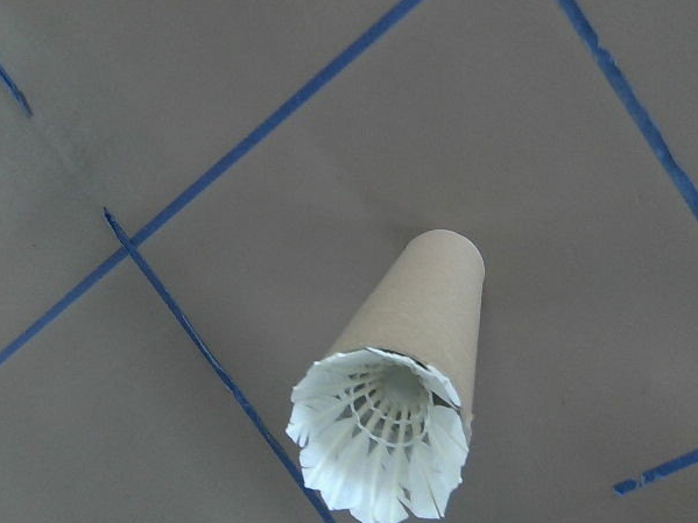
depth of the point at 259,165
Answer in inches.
about 16in
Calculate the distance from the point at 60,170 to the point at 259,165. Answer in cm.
about 17cm
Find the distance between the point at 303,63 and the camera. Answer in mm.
about 378mm
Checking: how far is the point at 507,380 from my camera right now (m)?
about 0.39m
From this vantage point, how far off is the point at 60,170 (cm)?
about 44cm
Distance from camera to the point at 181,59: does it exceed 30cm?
yes
